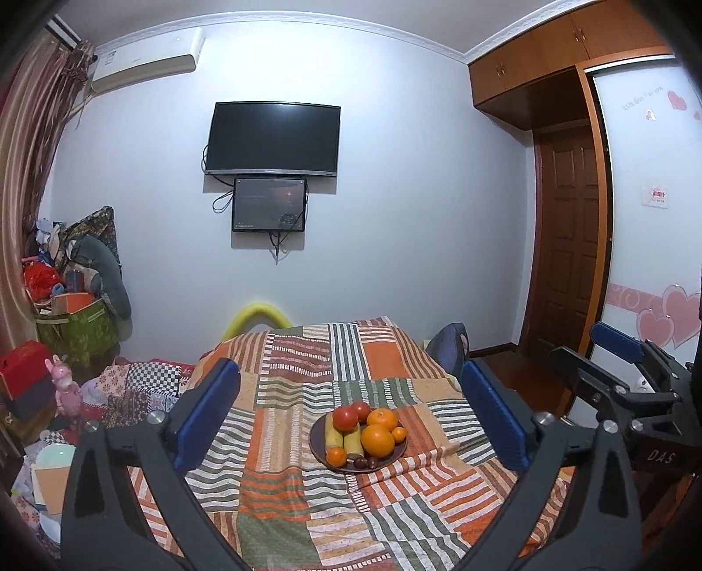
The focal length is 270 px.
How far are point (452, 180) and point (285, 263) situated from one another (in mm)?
1247

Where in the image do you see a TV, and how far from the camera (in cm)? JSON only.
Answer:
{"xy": [272, 139], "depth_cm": 126.2}

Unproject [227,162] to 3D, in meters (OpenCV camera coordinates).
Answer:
(-0.659, -0.643, 1.219)

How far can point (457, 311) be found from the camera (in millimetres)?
1910

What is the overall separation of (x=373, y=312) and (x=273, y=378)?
112.0cm

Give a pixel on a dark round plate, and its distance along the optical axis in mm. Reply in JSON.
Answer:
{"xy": [318, 448], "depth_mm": 442}

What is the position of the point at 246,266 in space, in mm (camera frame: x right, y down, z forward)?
(-595, -97, 1434)

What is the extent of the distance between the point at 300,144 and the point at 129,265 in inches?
48.88

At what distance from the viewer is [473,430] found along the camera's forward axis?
0.49m

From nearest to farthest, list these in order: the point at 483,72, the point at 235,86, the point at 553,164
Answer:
the point at 235,86 → the point at 483,72 → the point at 553,164

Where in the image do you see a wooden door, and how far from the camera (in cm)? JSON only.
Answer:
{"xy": [571, 246], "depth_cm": 156.4}

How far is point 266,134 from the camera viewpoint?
1.25m

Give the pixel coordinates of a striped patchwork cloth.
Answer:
(307, 518)

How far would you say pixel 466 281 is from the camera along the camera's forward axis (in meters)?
1.88

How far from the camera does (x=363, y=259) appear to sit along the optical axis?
5.318 feet

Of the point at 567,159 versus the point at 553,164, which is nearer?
the point at 567,159

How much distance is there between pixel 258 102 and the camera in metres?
1.19

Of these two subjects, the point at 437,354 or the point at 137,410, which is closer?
the point at 137,410

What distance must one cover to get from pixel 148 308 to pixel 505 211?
2652mm

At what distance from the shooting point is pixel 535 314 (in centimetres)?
192.8

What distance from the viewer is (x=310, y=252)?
1.52m
